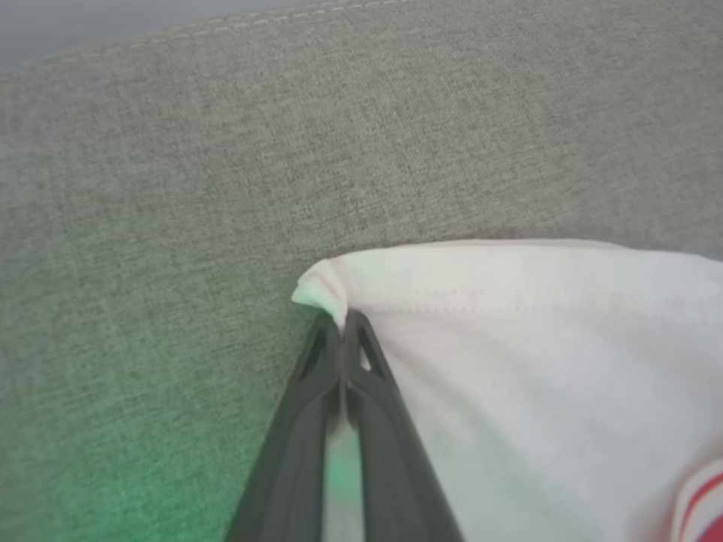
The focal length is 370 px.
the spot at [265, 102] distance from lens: 4.3 inches
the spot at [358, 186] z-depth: 4.2 inches
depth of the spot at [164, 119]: 4.1 inches
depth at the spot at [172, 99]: 4.2 inches
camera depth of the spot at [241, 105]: 4.3 inches
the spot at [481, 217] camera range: 4.3 inches
